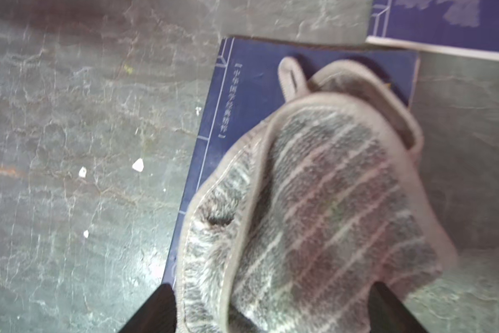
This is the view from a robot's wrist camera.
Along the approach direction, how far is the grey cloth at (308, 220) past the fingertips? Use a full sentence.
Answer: Only counting the approach direction, the grey cloth at (308, 220) is forward of the fingertip plane by 44 mm.
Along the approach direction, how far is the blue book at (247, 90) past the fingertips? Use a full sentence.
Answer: Only counting the approach direction, the blue book at (247, 90) is forward of the fingertip plane by 124 mm.
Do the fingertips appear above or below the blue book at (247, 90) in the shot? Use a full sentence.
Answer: The fingertips appear below the blue book at (247, 90) in the shot.
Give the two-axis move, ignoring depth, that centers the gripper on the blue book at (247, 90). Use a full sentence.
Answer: In the wrist camera view, aligning the jaws with the blue book at (247, 90) takes a move of 17 mm to the left and 32 mm up.
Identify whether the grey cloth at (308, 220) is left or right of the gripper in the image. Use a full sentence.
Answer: Relative to the gripper, the grey cloth at (308, 220) is on the right.
